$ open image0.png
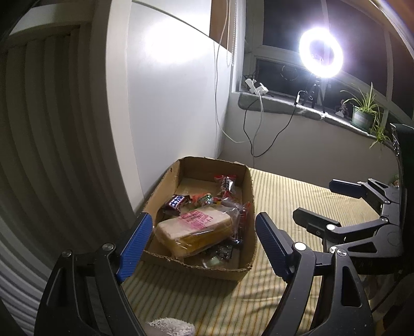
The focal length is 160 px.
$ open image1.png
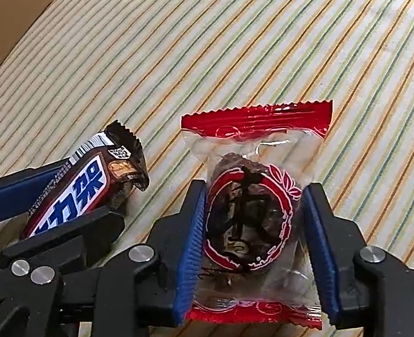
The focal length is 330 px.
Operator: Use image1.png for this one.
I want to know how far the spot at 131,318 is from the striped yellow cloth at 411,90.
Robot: 14.4 centimetres
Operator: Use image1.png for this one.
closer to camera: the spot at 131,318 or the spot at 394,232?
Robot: The spot at 131,318
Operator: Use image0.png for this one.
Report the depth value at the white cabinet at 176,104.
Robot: 30.7 centimetres
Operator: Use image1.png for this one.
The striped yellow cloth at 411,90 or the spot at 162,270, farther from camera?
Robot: The striped yellow cloth at 411,90
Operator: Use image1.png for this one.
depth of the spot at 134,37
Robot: 18.0 centimetres
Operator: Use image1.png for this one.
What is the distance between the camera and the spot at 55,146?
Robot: 17.0 centimetres
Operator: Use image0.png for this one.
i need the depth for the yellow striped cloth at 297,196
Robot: 36.7 centimetres
